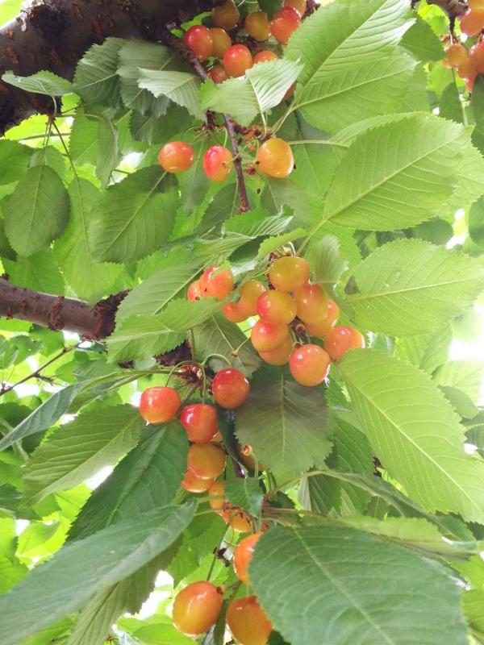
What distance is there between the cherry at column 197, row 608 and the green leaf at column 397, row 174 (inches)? A string stretched from the cherry at column 197, row 608 to the green leaf at column 397, row 174 would measure 8.5 in.
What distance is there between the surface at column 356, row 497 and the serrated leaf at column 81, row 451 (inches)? A string stretched from the surface at column 356, row 497 to the serrated leaf at column 81, row 451 would measure 6.2 in.
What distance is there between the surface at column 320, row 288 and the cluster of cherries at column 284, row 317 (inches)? A string stretched from the surface at column 320, row 288 to the cluster of cherries at column 284, row 317 would measure 0.9 in.
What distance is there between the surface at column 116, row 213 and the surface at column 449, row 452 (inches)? A string stretched from the surface at column 116, row 213 to the surface at column 449, row 452 would measure 10.9 in.
